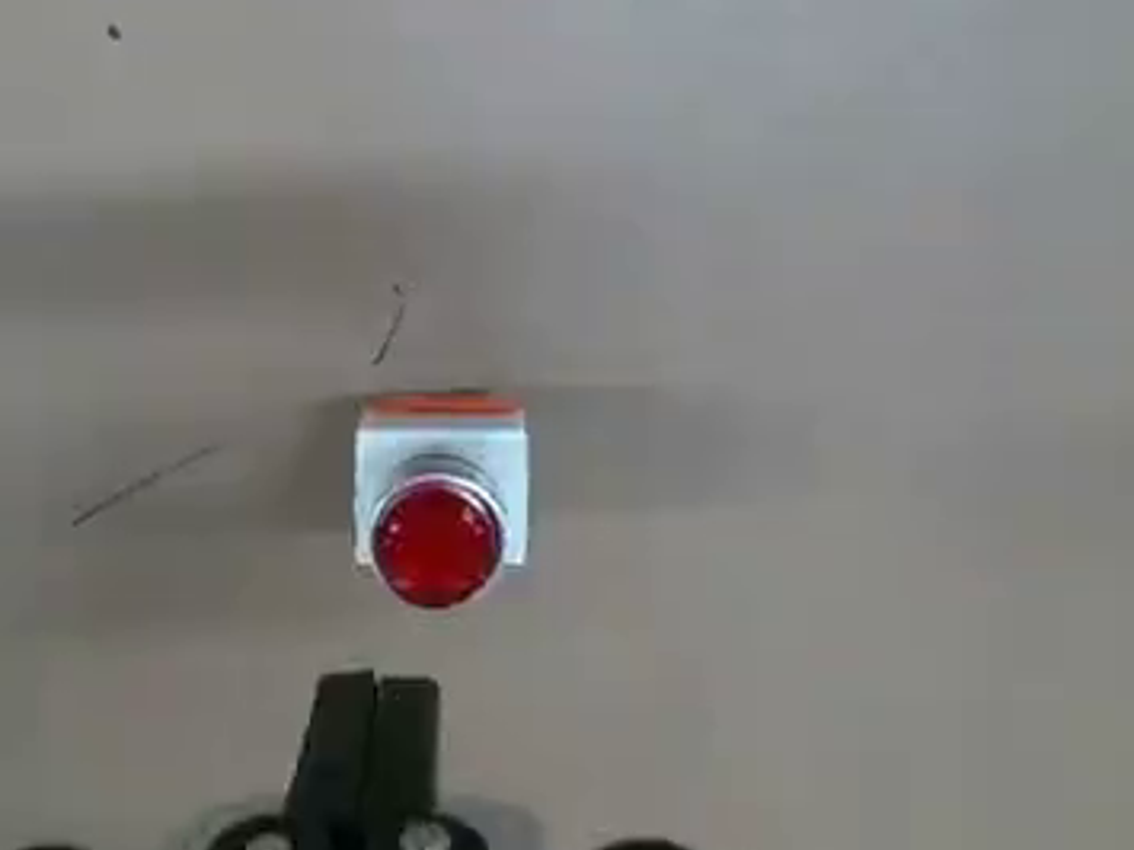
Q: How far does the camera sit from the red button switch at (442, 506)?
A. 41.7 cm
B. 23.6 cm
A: B.
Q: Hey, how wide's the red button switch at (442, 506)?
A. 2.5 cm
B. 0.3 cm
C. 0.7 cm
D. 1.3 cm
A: A.
